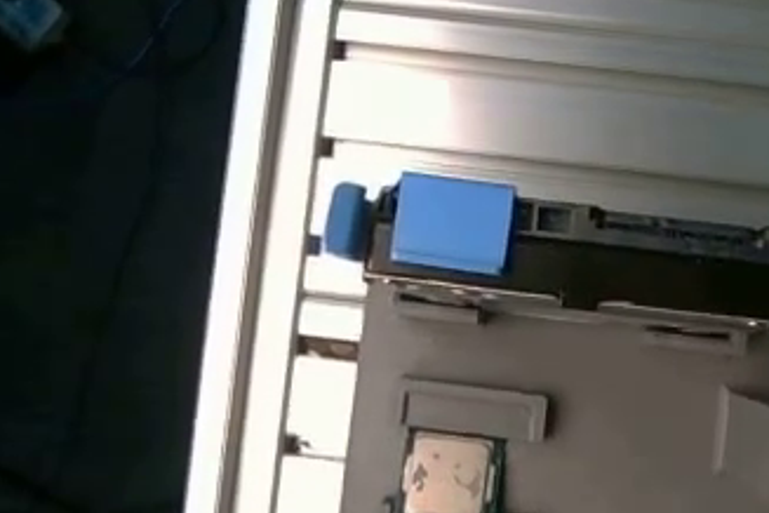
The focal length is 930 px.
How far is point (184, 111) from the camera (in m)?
1.192
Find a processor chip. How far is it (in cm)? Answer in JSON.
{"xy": [445, 469], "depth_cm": 35.1}
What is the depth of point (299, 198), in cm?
37.1
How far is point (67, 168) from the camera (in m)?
1.189
